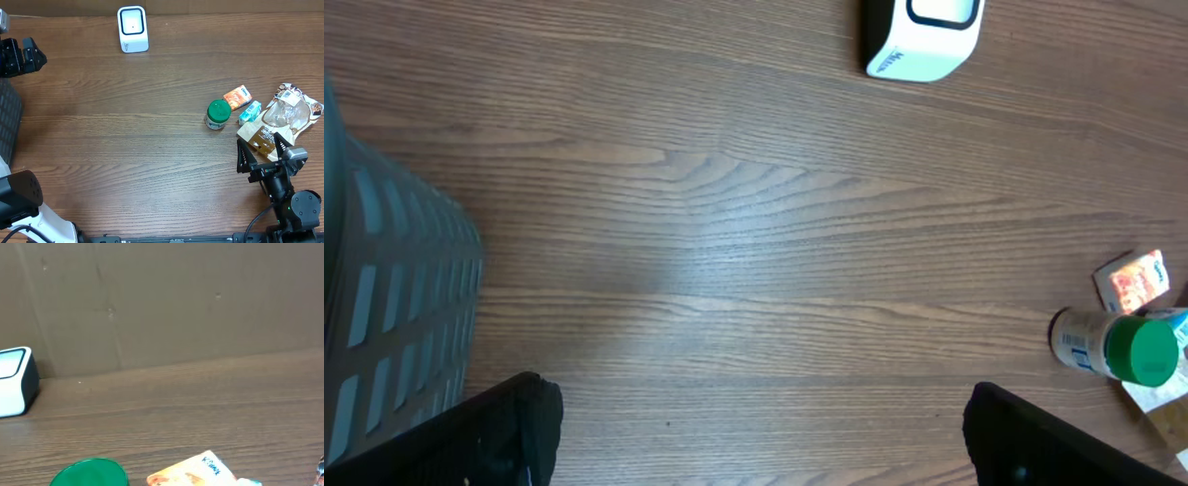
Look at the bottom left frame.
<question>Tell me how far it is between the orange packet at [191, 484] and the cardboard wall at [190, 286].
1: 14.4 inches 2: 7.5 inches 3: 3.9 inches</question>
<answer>1</answer>
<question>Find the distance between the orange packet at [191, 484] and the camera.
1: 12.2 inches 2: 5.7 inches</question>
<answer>1</answer>
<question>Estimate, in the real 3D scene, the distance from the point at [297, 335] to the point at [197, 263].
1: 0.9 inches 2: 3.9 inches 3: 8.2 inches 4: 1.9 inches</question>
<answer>3</answer>
